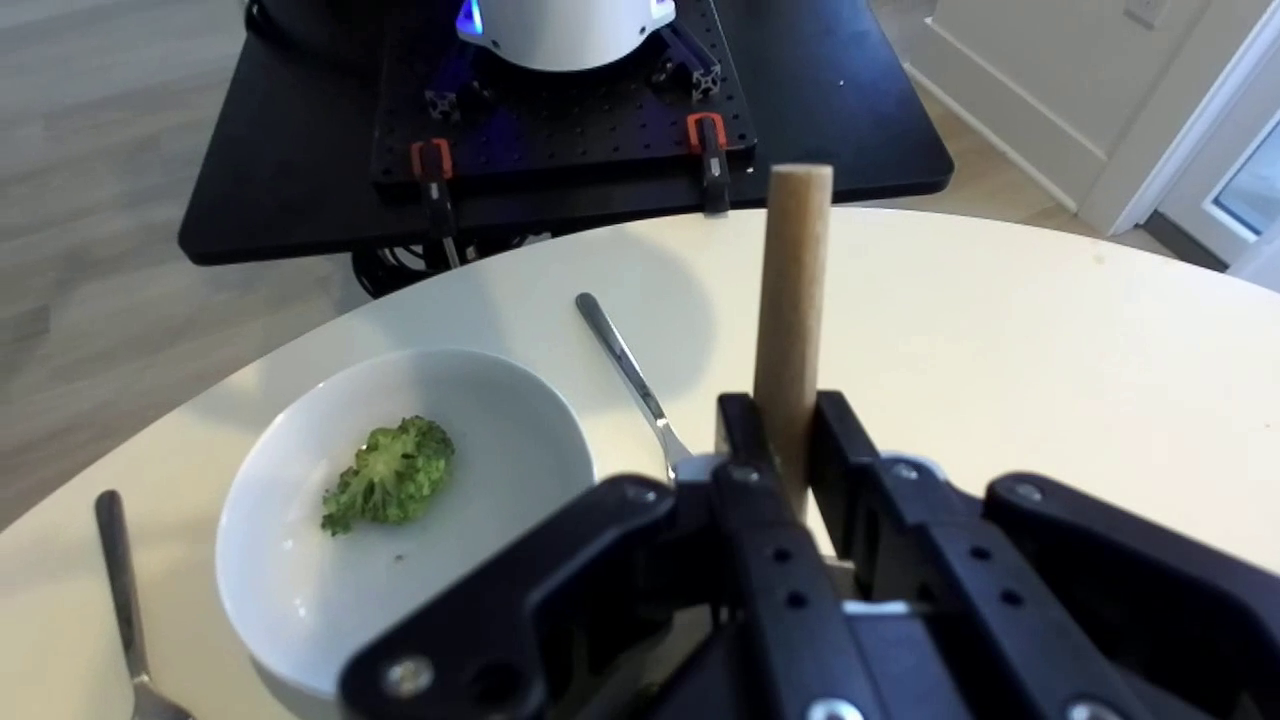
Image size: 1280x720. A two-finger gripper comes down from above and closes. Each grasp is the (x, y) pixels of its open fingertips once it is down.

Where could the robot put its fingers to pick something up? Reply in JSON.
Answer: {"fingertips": [[690, 161], [731, 159]]}

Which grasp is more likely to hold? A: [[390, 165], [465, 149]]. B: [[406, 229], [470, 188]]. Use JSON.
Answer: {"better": "B", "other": "slips"}

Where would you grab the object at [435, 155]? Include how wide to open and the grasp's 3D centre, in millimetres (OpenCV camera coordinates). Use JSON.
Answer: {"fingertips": [[410, 189], [459, 181]], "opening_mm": 36, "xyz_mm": [-158, -132, 550]}

